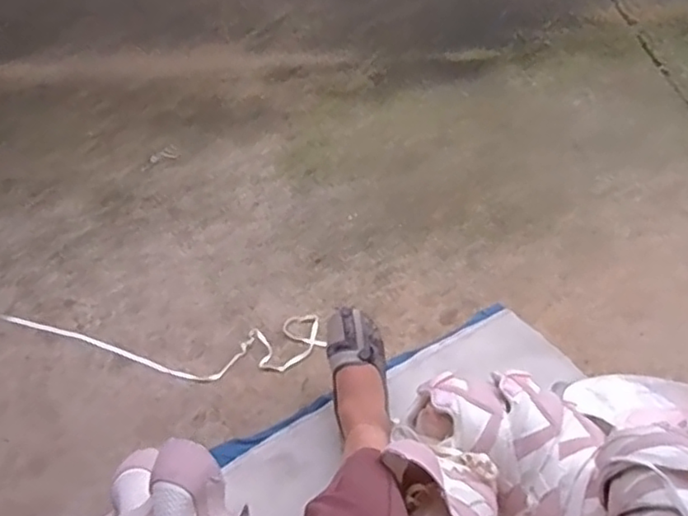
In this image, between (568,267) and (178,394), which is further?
(568,267)

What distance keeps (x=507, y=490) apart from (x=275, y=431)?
1.188 ft

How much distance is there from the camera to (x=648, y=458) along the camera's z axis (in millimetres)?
670

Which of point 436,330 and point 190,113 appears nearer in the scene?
point 436,330

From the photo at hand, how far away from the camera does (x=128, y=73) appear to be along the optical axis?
5.756 ft

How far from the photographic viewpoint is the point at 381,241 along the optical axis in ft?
4.194

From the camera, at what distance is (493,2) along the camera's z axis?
1953 millimetres

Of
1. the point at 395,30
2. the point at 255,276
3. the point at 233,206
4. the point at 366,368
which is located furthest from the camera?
the point at 395,30

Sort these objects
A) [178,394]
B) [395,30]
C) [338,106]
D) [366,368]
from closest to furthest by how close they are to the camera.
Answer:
[366,368], [178,394], [338,106], [395,30]

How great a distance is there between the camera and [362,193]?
4.509 ft

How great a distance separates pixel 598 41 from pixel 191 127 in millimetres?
1139

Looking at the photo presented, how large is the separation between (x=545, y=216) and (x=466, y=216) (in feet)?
0.529

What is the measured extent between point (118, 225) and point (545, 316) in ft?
2.838

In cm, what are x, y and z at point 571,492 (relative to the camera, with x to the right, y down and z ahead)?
(27.8, 28.7, 79.7)

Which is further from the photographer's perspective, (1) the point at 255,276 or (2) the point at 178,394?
(1) the point at 255,276

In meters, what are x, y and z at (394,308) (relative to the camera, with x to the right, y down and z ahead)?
(0.090, 0.091, 1.172)

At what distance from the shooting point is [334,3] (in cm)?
192.5

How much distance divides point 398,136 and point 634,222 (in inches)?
21.36

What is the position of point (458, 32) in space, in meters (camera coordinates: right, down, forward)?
(0.319, -0.628, 1.818)

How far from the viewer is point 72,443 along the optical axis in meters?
1.030

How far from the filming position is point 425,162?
144.0 centimetres

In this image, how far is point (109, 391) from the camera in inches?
42.85

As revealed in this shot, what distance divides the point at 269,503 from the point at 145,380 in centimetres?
31.5
